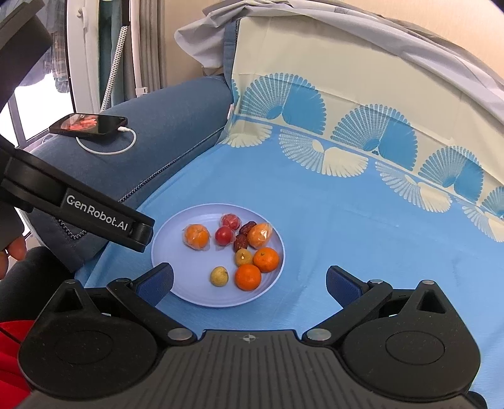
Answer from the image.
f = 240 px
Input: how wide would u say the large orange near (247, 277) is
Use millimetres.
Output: 36mm.
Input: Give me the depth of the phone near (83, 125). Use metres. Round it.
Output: 0.31m.
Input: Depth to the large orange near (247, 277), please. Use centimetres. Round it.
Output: 30cm.
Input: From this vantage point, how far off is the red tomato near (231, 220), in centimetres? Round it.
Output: 38cm.
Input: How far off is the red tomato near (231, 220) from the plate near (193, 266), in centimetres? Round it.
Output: 10cm.
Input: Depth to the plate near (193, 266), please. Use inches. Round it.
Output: 13in.
